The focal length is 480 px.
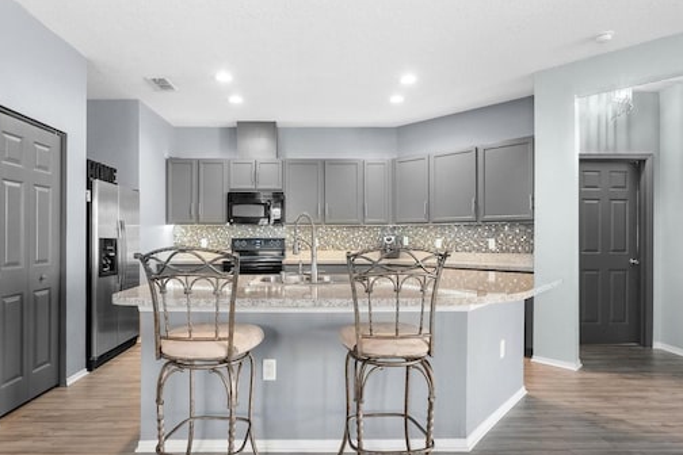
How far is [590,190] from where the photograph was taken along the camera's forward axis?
5.18 metres

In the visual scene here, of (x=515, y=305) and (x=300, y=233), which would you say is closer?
(x=515, y=305)

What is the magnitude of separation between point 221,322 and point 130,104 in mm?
3628

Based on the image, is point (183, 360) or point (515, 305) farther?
point (515, 305)

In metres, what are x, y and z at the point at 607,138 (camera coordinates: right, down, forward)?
(2.71, -0.90, 5.04)

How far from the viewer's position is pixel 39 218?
10.9 feet

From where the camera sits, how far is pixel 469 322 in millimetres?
2647

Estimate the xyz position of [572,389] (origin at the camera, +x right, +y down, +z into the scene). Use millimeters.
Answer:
(1738, 1222, 3699)

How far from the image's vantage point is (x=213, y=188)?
603cm

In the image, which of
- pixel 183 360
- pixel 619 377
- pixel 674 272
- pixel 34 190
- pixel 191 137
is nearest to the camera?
pixel 183 360

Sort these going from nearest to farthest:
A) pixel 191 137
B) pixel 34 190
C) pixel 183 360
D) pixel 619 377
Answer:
pixel 183 360
pixel 34 190
pixel 619 377
pixel 191 137

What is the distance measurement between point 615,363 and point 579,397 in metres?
1.24

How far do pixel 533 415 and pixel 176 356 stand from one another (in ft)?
7.66

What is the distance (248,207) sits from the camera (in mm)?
6017

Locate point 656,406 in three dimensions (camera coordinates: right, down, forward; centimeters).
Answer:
(213, 122, 334)

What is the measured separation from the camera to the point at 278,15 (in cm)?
326

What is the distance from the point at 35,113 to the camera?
3252 millimetres

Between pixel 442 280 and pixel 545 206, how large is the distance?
2.01 meters

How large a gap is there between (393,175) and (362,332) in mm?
4157

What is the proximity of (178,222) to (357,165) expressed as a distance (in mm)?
2374

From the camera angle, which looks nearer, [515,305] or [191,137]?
[515,305]

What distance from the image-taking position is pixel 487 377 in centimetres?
293

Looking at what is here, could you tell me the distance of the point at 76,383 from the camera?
370 centimetres
